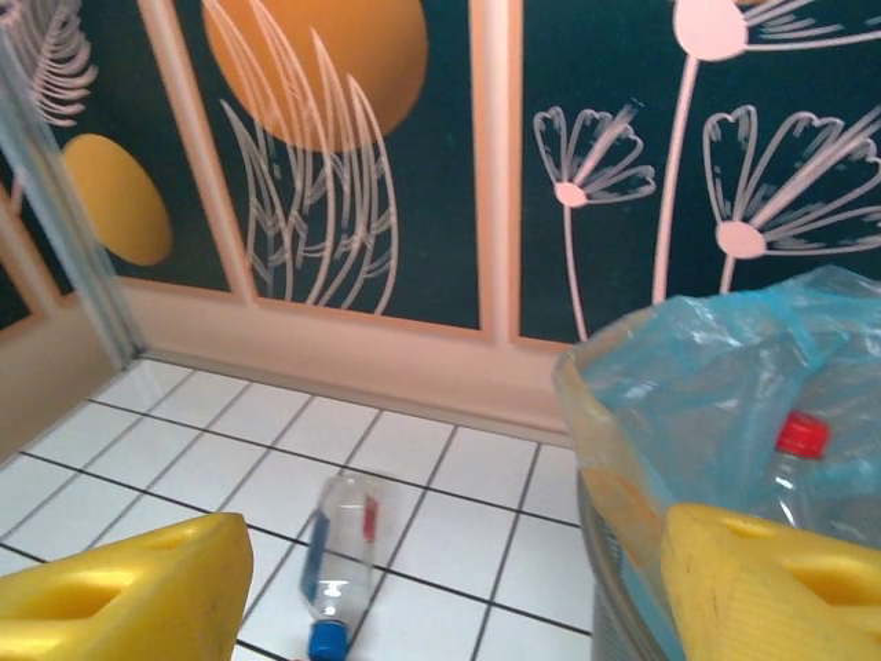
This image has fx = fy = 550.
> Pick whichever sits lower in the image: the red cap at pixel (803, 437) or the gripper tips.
The gripper tips.
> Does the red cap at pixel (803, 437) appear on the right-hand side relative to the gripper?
yes
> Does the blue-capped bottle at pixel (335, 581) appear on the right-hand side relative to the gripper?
no
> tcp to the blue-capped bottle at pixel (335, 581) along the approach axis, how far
Approx. 25.8 cm.
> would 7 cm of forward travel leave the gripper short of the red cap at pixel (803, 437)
yes
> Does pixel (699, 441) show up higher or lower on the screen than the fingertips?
Higher.
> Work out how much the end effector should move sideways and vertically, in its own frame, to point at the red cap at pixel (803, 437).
Right by 20.0 cm, down by 11.2 cm.
